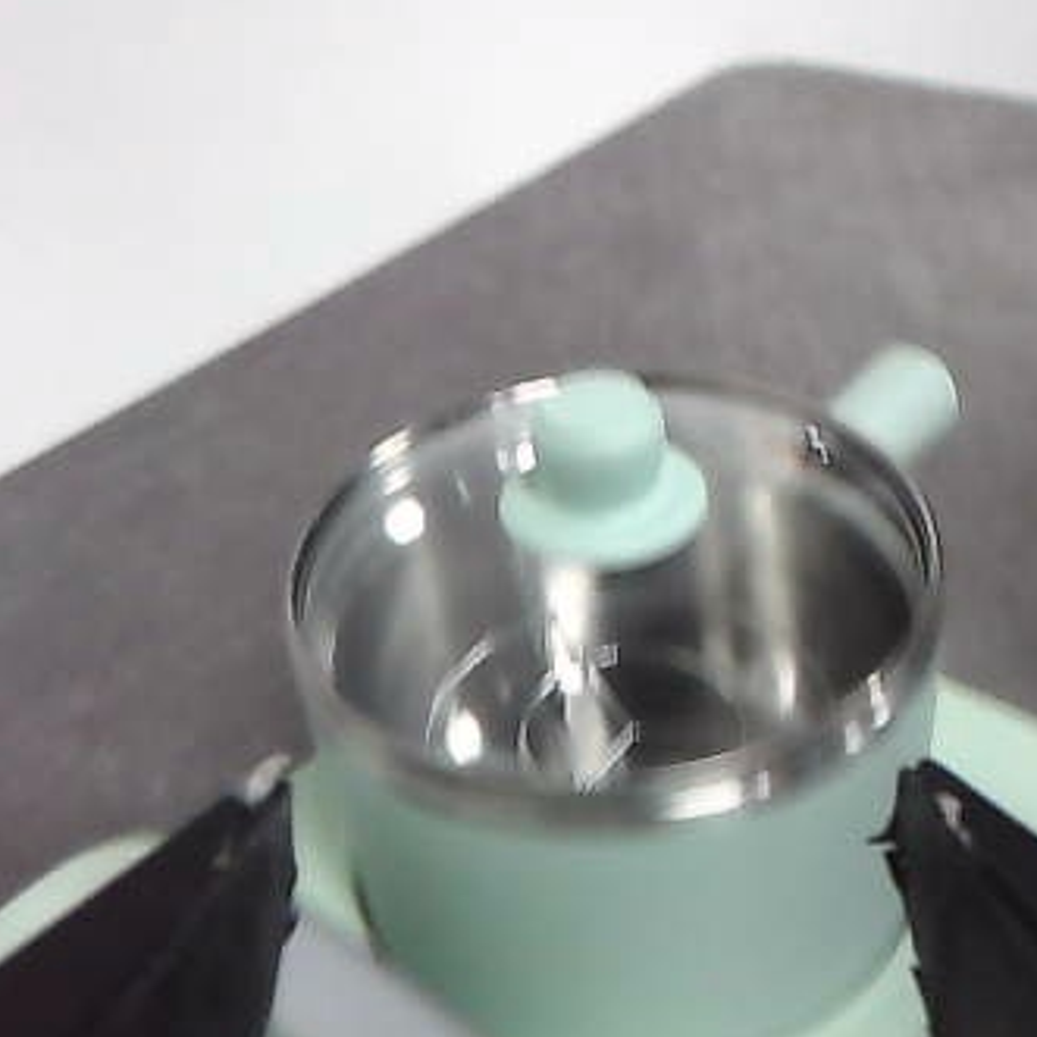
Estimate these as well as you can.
In real life, the bigger of the pot @ (496, 625) and the lid knob @ (615, 499) is the pot.
the location of the lid knob @ (615, 499) relative to the pot @ (496, 625), in camera left/right, up/down, forward/back: 0.033 meters to the right, 0.037 meters up and 0.081 meters back
